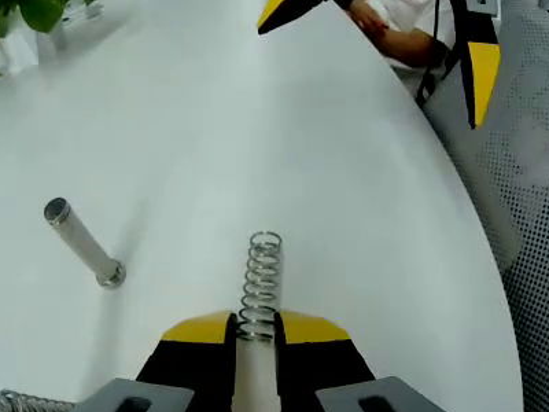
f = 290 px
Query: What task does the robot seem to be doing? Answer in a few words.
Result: Gripping a metal spring
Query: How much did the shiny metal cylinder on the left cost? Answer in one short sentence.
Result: I can't tell its price from the photo.
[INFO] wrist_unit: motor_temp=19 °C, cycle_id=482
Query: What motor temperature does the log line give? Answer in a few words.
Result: 19 °C
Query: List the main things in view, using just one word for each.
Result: Grippers, spring, pin, table, plant, person
